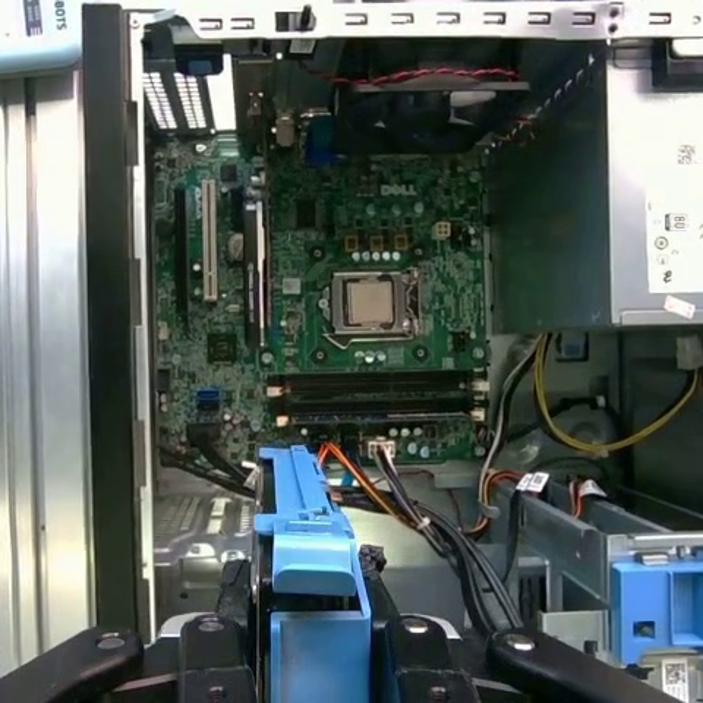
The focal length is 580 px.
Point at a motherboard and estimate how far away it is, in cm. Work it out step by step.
Position in the image: (320, 289)
Opposite edges: (320, 166), (320, 440)
Apparent size = 440 − 166 = 274 px
Physical size ≈ 20.1 cm
Depth = focal length × physical size ÷ apparent size = 580 × 20.1 ÷ 274 = 42.5 cm
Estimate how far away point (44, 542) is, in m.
0.440
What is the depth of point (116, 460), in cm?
26.8
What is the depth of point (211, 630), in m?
0.109
